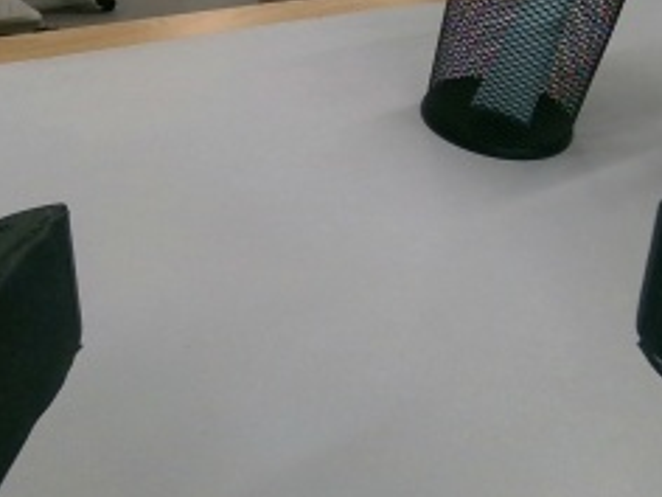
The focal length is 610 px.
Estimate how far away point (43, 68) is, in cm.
35.9
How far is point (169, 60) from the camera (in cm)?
38.1
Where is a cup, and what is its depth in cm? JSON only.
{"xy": [534, 7], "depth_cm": 27.1}
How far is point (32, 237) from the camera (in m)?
0.081
